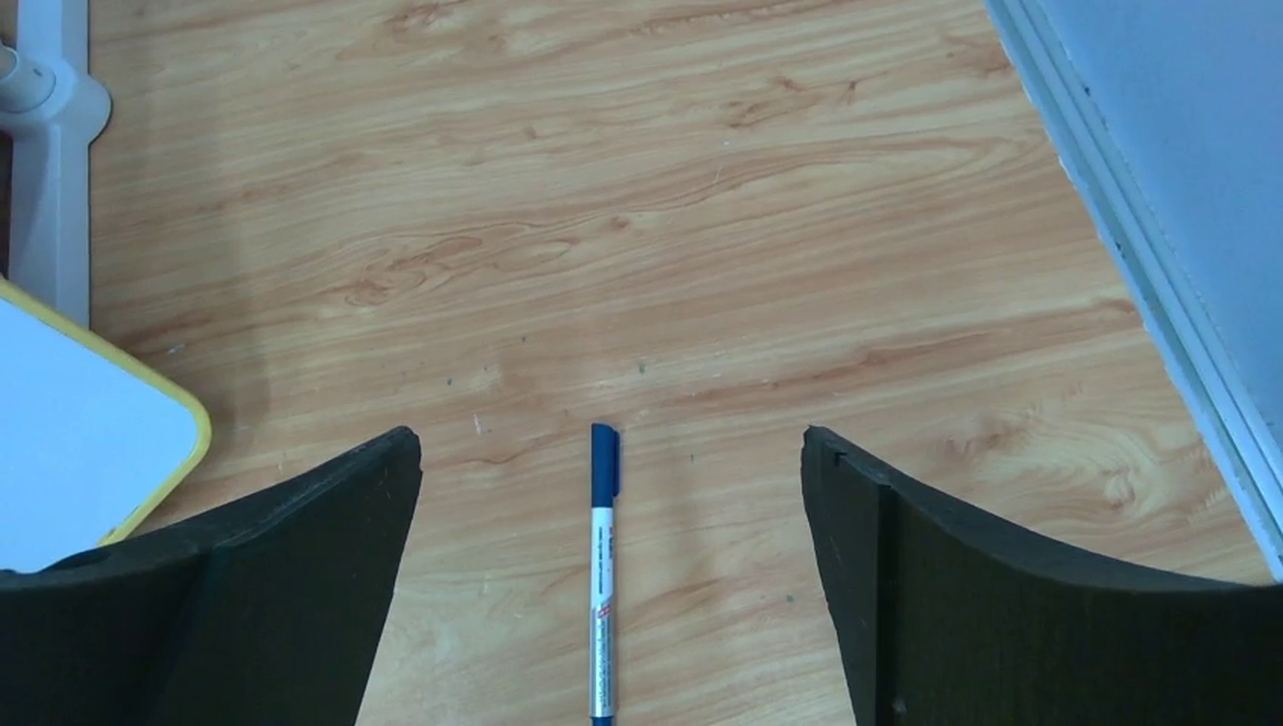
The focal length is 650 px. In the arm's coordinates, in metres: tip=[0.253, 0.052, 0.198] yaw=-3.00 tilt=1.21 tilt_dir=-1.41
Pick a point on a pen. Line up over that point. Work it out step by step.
Pen: at (602, 583)
Spot straight below the gripper: (647, 525)
Offset right in the image ≈ -0.021 m
Offset up in the image ≈ -0.027 m
Image right, in the arm's axes = (cos(yaw), sin(yaw)) = (cos(-3.00), sin(-3.00)) = (-0.990, -0.141)
Image up, in the arm's axes = (-sin(yaw), cos(yaw)) = (0.141, -0.990)
Move = offset right × image right + offset up × image up = -0.021 × (-0.990, -0.141) + (-0.027) × (0.141, -0.990) = (0.017, 0.030) m
Target = tip + move = (0.253, 0.052) + (0.017, 0.030) = (0.270, 0.082) m
Length of the move = √(0.017² + 0.030²) = 0.034 m
Lined up already (within 0.02 m)? 0.034 ≥ 0.02, so no
